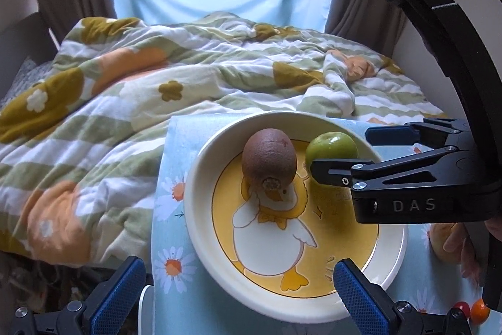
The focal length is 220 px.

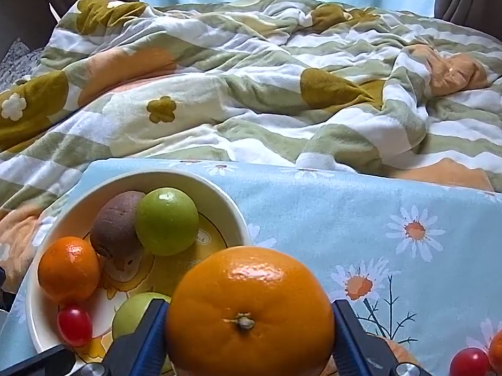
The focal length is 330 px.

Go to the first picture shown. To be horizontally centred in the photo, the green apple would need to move left.
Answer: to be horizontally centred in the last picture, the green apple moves right.
